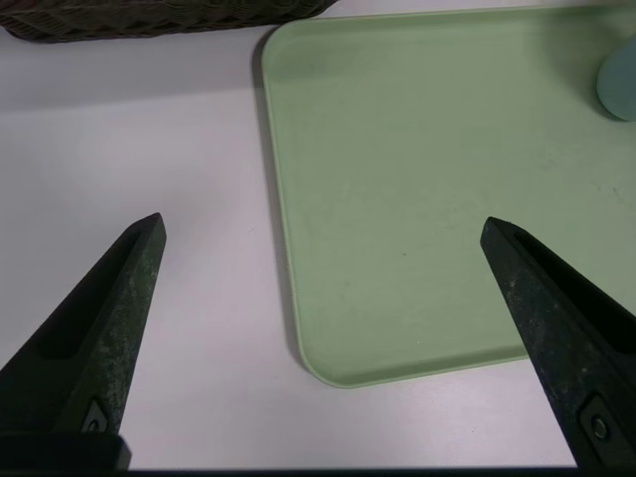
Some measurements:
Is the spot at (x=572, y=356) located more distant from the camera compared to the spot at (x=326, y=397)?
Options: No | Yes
No

